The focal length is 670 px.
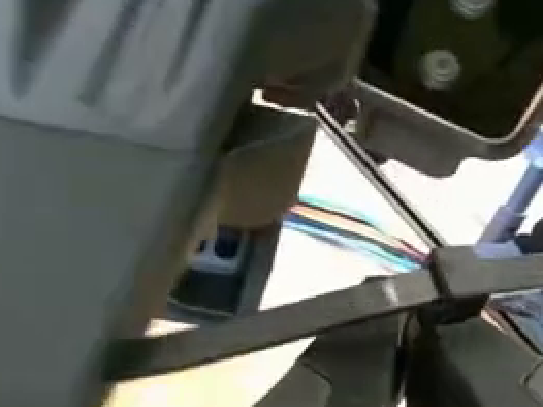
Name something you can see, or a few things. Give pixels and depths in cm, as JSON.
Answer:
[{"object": "ziptie", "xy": [354, 306], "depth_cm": 8.3}]

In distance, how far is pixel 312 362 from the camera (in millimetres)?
74

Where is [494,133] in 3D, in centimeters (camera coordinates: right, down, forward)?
(5.2, -1.6, 15.1)

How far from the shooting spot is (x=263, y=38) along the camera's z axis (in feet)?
0.332

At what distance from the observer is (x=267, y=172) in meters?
0.139

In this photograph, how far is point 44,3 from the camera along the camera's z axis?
0.095 m

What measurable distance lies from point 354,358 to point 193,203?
35 millimetres

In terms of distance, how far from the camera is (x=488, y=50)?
13.9 centimetres

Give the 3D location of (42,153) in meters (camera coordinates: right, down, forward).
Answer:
(-0.029, -0.006, 0.089)

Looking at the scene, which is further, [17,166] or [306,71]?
[306,71]

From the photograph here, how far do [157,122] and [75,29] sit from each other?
0.018m

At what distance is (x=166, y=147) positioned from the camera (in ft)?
0.302

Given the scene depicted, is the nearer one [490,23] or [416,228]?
[490,23]

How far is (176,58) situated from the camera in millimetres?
97

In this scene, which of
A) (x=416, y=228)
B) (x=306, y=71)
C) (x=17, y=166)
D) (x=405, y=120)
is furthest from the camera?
(x=416, y=228)

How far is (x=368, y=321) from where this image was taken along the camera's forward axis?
83 mm

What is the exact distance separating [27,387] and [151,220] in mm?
24
